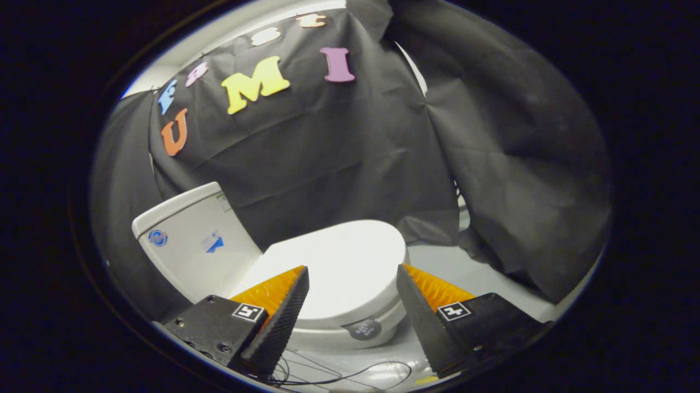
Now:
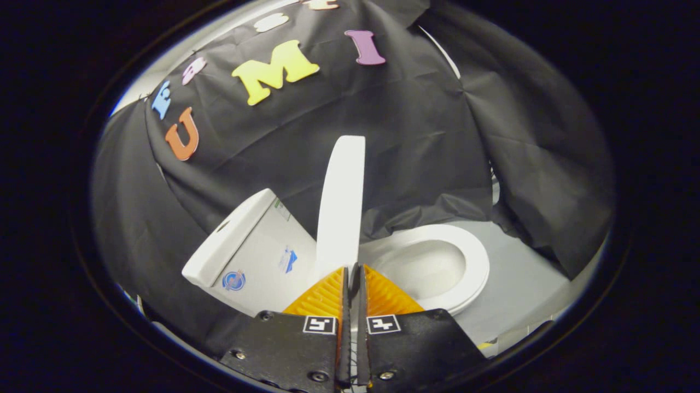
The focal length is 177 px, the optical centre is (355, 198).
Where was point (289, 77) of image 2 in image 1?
[263, 91]
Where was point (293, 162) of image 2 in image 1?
[257, 170]
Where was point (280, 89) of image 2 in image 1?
[255, 101]
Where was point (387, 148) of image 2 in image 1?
[348, 166]
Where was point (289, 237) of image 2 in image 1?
[223, 225]
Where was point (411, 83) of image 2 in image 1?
[375, 99]
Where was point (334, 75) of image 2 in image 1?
[303, 91]
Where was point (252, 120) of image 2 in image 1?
[228, 128]
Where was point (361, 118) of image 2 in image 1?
[322, 134]
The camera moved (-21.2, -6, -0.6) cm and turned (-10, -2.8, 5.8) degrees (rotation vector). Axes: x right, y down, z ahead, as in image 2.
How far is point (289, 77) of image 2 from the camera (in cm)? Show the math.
Match in image 1: (263, 91)
Lens distortion: too large to triangulate
Depth by eye: about 61.2 cm
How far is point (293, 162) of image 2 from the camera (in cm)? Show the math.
Match in image 1: (257, 170)
Lens distortion: too large to triangulate
Depth by eye: about 88.0 cm
